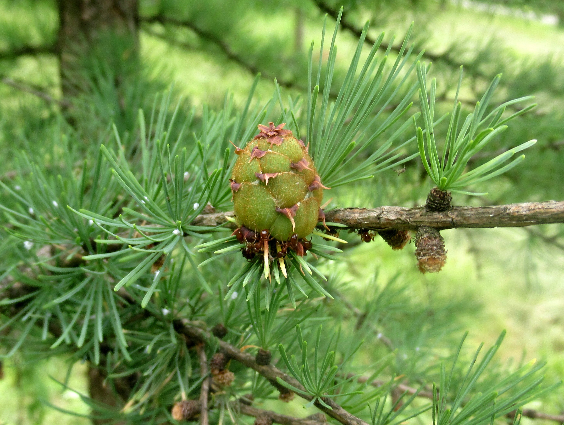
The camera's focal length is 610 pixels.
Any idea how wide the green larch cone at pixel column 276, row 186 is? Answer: Approximately 19 millimetres.
